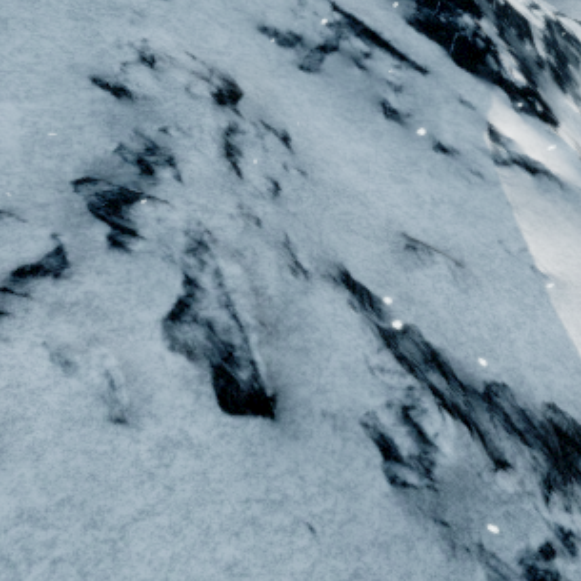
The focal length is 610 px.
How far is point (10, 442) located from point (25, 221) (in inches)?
59.0

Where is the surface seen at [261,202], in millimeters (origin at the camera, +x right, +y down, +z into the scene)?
(-258, -761, 5096)

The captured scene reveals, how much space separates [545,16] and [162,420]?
14.0 m

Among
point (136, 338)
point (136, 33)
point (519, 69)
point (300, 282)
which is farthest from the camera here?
point (519, 69)

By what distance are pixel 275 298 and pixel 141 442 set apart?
146 cm

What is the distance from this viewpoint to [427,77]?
8.72 m

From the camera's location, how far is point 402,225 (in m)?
6.36

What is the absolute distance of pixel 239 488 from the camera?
3484 millimetres

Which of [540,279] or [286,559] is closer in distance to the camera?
[286,559]

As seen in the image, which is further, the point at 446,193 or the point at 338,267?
the point at 446,193

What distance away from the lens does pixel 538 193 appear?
8188 mm

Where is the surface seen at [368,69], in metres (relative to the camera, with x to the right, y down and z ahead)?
(1.03, -3.00, 8.03)

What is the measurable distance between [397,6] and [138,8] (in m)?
5.00

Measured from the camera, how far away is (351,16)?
849 centimetres

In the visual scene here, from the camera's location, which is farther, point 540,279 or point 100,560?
point 540,279

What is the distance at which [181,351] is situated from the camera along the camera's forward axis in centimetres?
375

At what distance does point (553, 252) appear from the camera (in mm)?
7469

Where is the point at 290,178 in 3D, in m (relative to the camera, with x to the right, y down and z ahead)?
(-0.02, -1.08, 5.70)

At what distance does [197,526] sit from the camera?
326cm

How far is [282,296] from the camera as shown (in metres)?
4.44

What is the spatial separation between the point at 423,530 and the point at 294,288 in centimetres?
172

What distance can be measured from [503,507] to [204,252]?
2504 millimetres

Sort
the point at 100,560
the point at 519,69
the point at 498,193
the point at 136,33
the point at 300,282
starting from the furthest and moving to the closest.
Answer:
1. the point at 519,69
2. the point at 498,193
3. the point at 136,33
4. the point at 300,282
5. the point at 100,560
